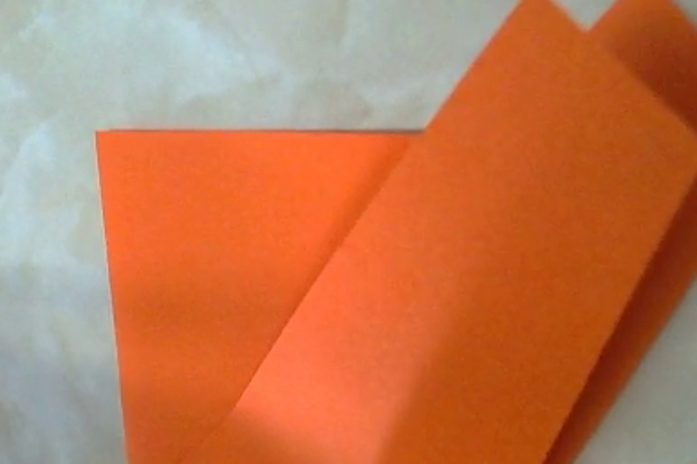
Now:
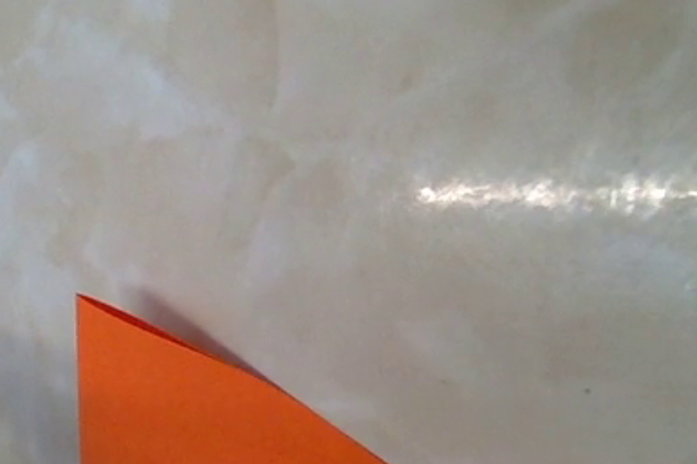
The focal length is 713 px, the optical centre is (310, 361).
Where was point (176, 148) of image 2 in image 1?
[219, 107]
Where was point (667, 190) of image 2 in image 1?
out of view
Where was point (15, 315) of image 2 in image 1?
[35, 317]
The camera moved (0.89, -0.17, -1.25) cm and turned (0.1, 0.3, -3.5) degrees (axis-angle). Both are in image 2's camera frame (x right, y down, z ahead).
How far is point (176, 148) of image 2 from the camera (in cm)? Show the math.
Same point in image 1: (219, 107)
Lens distortion: small
Corrected for the turn = (219, 107) rotated by (-0.1, -0.3, 3.5) degrees = (231, 103)
Disparity in x = 231 - 176 = 55 px
Pixels from centre = 231 - 310 = -79 px
Depth = (focal length * move right - pixels from centre * move ahead) / disparity = (713 * 0.89 - (-79) * (-1.25)) / 55 = (634.57 - 98.75) / 55 = 535.82 / 55 = 9.7 cm
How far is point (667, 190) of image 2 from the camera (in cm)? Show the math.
Same point in image 1: out of view, so can't triangulate
Depth ~ 5.4 cm
